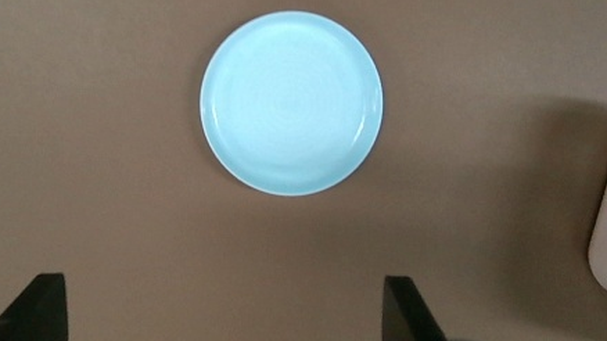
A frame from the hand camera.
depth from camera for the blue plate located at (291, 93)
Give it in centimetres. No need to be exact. 56 centimetres.
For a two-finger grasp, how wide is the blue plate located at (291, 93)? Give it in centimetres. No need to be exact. 19 centimetres.
